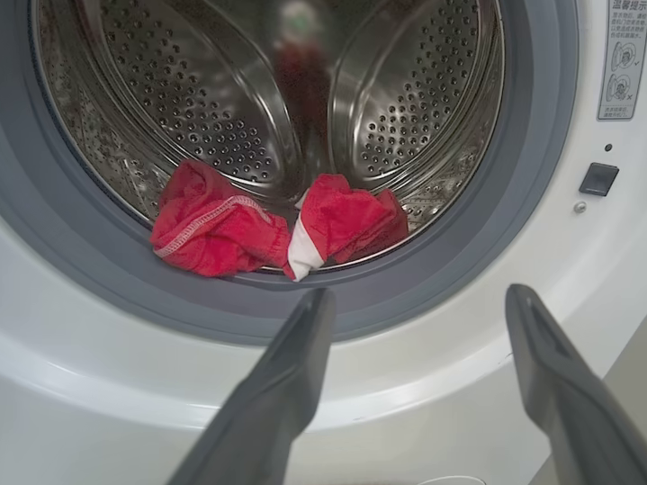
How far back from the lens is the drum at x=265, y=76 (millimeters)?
about 610 mm

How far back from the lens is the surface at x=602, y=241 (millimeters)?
about 299 mm

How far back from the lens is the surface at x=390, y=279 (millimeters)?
about 353 mm

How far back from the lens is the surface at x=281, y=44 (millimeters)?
about 588 mm

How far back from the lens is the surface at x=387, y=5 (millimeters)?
about 545 mm

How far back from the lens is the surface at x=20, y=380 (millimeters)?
about 333 mm

